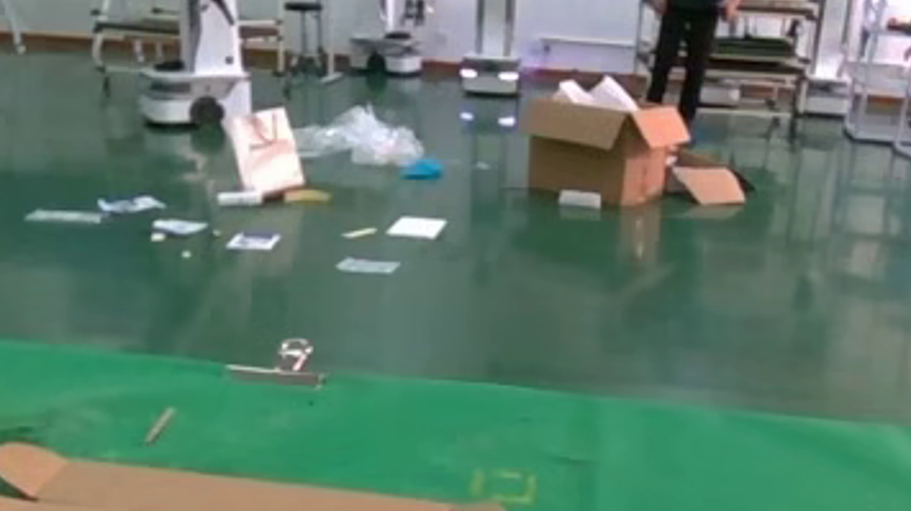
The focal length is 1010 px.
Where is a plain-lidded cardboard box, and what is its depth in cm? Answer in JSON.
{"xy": [604, 152], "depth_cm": 413.6}
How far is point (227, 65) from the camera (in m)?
4.79
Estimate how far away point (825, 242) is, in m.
3.96
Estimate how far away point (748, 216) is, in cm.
418.2
